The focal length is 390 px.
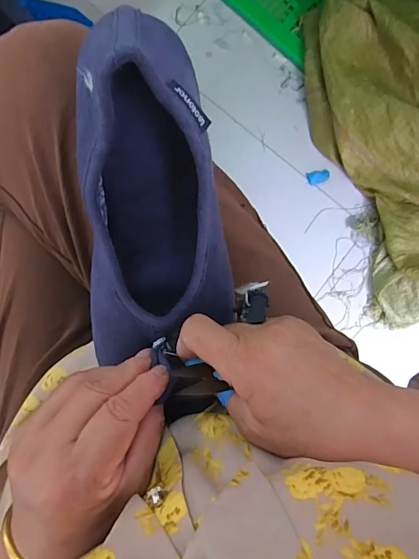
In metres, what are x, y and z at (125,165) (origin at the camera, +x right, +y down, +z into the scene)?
(-0.054, -0.073, 0.256)

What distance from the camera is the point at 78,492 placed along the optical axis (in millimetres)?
185

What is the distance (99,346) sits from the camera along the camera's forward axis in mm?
278

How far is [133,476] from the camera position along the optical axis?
0.713 ft

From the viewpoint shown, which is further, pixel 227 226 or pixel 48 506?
pixel 227 226

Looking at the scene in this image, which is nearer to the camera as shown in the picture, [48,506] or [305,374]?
[48,506]

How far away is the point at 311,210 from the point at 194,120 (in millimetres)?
732

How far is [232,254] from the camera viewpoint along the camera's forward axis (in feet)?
1.016

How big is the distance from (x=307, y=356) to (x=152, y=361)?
0.324ft

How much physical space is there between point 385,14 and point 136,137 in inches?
30.28

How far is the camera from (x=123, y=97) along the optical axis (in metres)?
0.234

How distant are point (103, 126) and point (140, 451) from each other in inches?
7.04

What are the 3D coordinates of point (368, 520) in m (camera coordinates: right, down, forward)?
(0.066, 0.101, 0.162)

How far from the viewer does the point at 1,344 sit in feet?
1.150

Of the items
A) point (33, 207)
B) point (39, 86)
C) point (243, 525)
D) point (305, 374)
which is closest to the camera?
point (243, 525)

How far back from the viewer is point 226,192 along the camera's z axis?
1.069ft

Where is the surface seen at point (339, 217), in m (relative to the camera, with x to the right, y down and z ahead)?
(0.296, -0.140, 0.899)

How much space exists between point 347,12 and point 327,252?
0.480m

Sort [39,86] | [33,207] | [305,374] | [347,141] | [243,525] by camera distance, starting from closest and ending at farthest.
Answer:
[243,525]
[305,374]
[39,86]
[33,207]
[347,141]

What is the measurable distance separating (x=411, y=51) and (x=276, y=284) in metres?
0.701

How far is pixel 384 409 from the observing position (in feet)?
0.702

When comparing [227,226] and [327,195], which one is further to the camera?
[327,195]

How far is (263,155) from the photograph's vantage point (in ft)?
2.946
